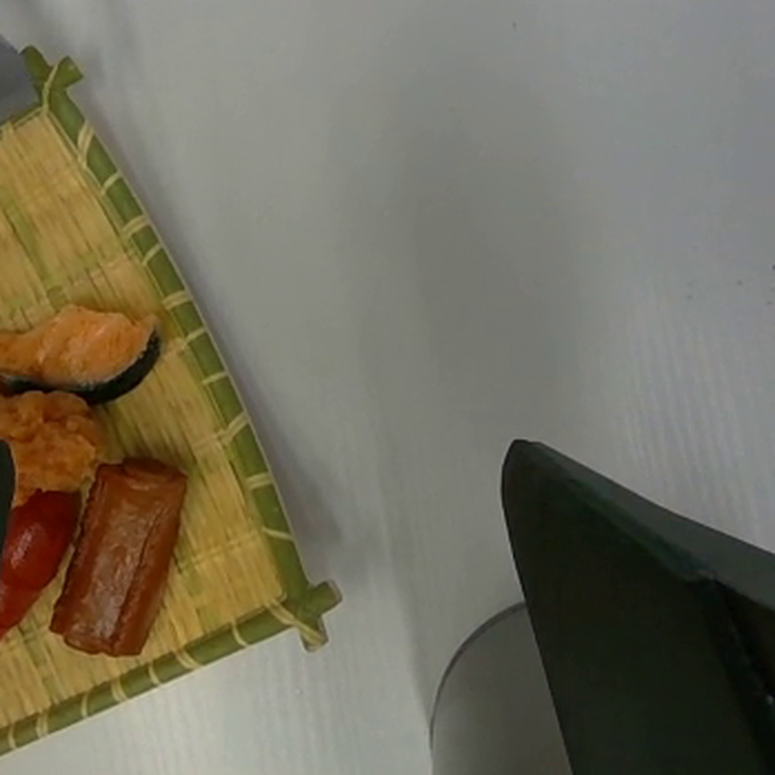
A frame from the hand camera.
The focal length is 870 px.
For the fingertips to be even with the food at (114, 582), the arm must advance 5cm.
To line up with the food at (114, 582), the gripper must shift left.
